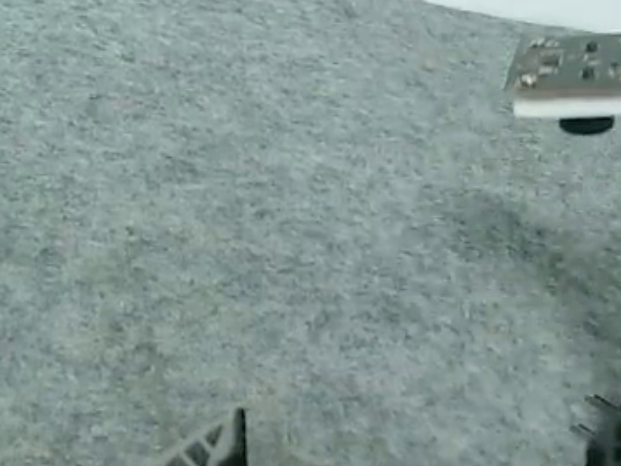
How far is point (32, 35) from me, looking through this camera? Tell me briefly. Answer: It's 13.4 inches away.
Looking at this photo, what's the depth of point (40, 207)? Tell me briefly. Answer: The depth is 10.6 inches.
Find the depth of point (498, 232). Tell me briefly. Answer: 12.8 inches.
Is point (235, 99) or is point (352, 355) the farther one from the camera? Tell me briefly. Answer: Point (235, 99) is more distant.
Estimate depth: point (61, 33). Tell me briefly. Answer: That's 13.6 inches.
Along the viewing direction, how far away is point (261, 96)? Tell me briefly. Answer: It's roughly 13.9 inches from the lens.
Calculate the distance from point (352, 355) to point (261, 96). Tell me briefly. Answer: Looks like 5.7 inches.
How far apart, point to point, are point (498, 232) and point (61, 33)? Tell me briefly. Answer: Straight line: 8.0 inches.
